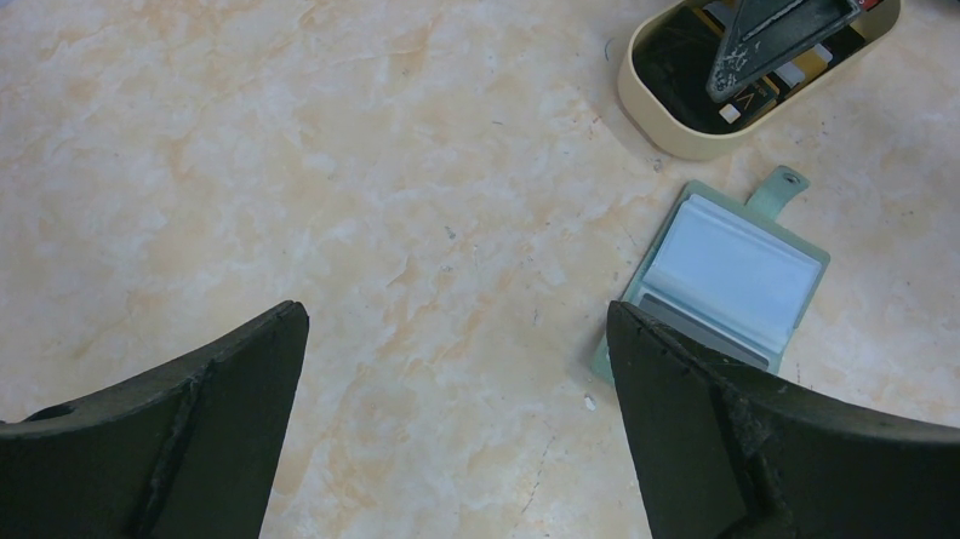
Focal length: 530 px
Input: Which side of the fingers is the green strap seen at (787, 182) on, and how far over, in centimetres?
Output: right by 20.9 centimetres
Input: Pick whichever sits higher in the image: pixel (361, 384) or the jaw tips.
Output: the jaw tips
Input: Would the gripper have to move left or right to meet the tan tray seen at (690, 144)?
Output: right
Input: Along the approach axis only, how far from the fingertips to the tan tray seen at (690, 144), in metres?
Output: approximately 0.193 metres
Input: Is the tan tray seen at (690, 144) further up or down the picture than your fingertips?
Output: up
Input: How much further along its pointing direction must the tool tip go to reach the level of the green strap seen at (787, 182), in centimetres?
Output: approximately 16.1 centimetres
